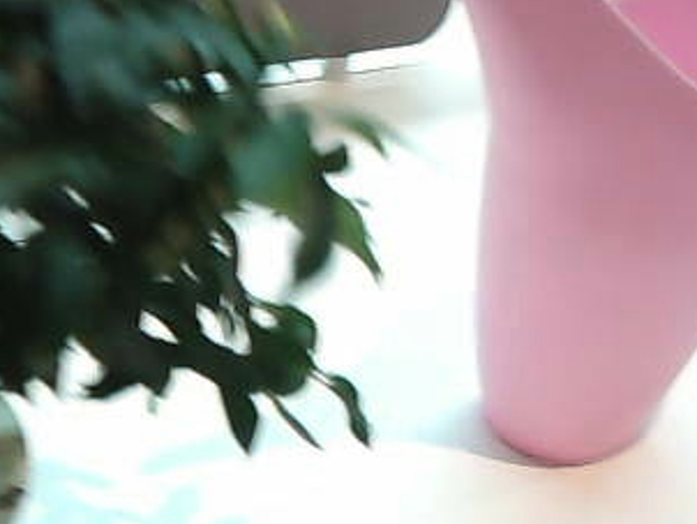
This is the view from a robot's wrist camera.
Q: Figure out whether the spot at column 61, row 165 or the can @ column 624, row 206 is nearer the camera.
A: The spot at column 61, row 165.
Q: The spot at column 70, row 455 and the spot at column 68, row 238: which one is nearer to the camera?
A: The spot at column 68, row 238.
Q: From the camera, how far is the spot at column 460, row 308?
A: Around 24.0 inches.
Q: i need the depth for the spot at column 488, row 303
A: Around 18.4 inches.
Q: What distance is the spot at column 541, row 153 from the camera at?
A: Around 15.6 inches.
